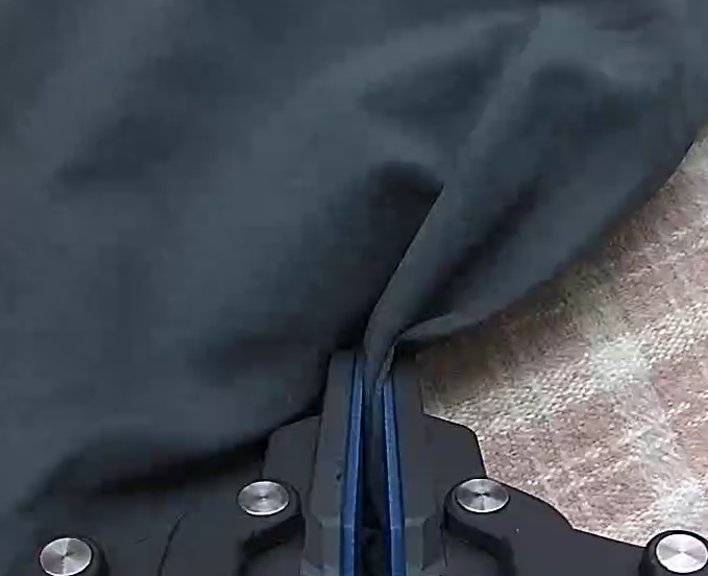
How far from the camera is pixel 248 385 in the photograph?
0.377 feet

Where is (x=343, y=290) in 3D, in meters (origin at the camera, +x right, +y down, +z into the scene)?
(-0.002, 0.001, 0.122)

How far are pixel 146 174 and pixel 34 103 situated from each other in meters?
0.036

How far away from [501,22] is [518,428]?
0.096m

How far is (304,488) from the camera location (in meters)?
0.086

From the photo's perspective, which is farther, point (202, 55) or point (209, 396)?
point (202, 55)

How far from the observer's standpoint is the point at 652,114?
0.136 m

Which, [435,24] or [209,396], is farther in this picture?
[435,24]

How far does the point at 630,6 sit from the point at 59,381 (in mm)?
157

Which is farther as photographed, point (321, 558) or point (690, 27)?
point (690, 27)

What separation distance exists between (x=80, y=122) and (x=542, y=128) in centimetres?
10.1

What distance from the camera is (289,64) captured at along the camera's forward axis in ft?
0.451

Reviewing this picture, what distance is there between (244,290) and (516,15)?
0.305 feet

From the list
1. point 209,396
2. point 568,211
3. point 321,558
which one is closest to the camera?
point 321,558

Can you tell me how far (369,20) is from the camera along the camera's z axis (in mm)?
142

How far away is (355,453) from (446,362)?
54mm

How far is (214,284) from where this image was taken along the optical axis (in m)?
0.120

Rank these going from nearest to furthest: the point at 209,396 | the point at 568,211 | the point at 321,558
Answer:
the point at 321,558 → the point at 209,396 → the point at 568,211

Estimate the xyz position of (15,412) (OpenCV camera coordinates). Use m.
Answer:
(-0.065, 0.026, 0.110)

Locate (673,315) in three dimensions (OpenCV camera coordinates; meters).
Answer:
(0.082, 0.009, 0.151)

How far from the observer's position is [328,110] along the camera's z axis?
0.133 metres

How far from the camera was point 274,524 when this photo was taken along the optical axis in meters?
0.075

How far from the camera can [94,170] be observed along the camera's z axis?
126 mm
